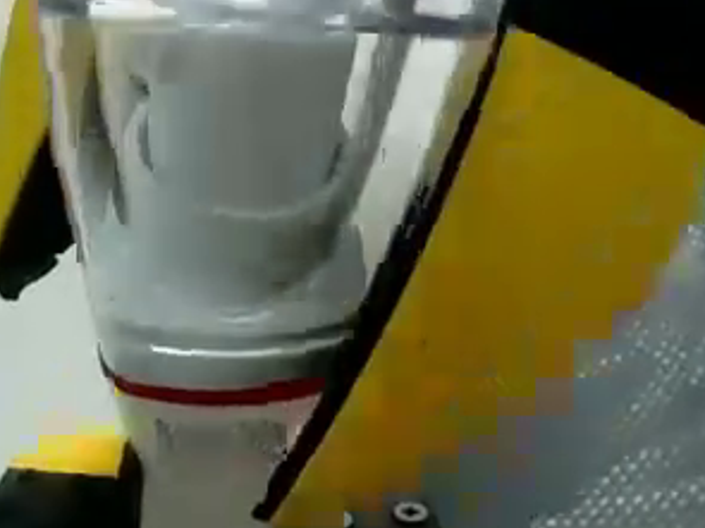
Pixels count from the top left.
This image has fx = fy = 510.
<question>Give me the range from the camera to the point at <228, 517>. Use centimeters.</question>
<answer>Estimated at 11.6 centimeters.</answer>
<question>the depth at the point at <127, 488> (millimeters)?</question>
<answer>Estimated at 81 millimeters.</answer>
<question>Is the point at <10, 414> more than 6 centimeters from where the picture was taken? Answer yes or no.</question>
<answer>yes</answer>
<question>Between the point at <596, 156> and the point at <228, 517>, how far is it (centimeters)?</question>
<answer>Roughly 11.9 centimeters.</answer>
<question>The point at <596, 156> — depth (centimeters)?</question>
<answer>Somewhere near 3.6 centimeters.</answer>
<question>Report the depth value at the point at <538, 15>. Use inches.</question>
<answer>It's about 1.4 inches away.</answer>
